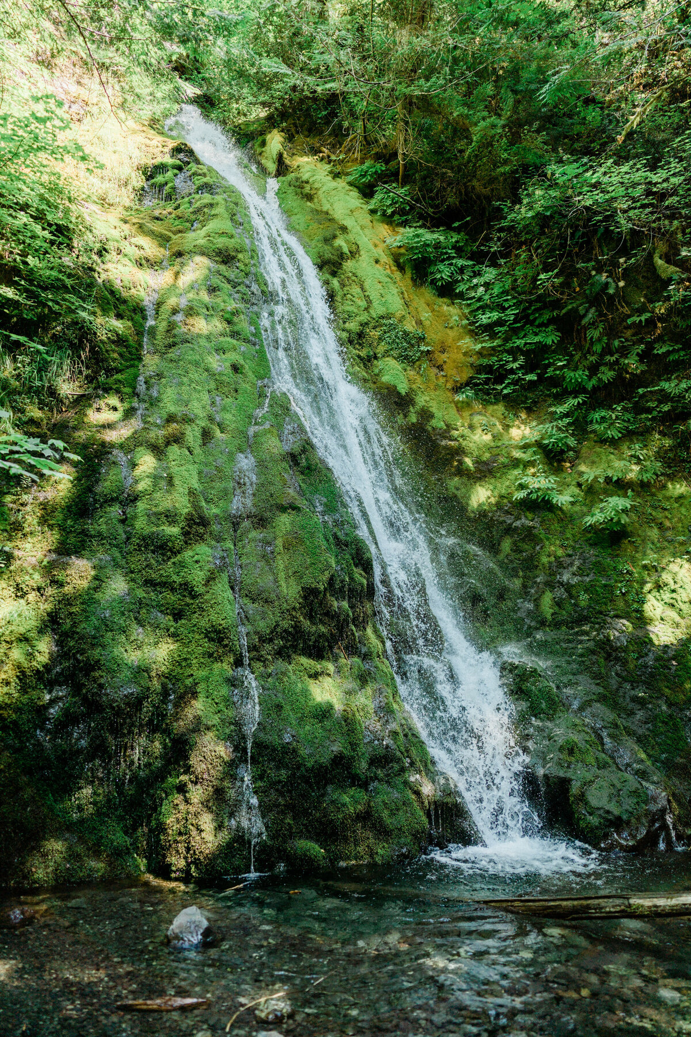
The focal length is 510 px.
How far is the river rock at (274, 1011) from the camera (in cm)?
227.3
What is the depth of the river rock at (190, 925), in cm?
291.4
